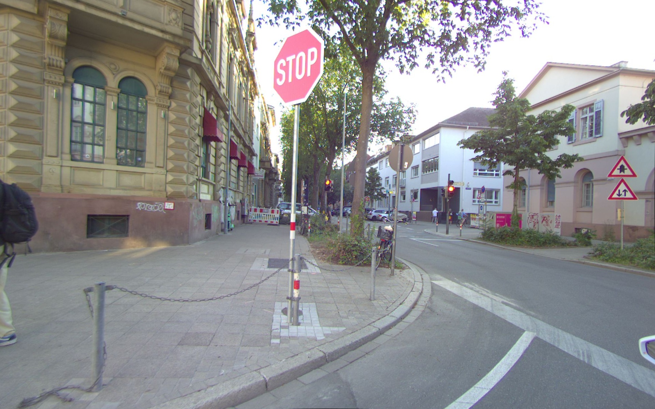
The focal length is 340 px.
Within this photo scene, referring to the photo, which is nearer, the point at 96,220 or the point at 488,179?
the point at 96,220

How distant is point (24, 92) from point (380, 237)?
829 cm

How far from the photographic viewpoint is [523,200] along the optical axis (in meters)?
24.3

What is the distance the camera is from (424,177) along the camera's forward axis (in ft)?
136

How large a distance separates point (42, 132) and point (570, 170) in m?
24.6

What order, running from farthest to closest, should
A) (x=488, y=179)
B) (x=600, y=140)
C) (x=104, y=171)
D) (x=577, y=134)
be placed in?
(x=488, y=179) → (x=577, y=134) → (x=600, y=140) → (x=104, y=171)

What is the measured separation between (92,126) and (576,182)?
23848 mm

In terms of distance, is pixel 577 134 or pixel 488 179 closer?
pixel 577 134

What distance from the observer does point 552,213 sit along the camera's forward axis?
18164 millimetres

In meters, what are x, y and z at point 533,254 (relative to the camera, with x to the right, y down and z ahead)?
(7.71, 1.72, 12.73)

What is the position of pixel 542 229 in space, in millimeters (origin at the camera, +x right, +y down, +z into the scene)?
(11868, 1232, 18740)

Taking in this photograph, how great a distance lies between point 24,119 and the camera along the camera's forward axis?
23.5ft

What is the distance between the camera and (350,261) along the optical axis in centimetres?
815

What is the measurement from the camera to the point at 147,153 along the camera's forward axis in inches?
350

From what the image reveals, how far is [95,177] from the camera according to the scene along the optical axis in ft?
26.7

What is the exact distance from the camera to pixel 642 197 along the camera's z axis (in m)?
16.5

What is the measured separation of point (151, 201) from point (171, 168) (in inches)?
40.7

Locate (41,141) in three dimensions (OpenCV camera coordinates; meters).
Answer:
(-6.38, -1.38, 7.43)

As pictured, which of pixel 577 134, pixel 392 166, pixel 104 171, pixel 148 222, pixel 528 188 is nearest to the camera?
pixel 392 166

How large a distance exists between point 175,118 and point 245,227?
8311 mm

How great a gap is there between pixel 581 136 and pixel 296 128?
2203cm

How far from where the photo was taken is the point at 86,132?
812 cm

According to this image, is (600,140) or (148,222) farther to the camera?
(600,140)
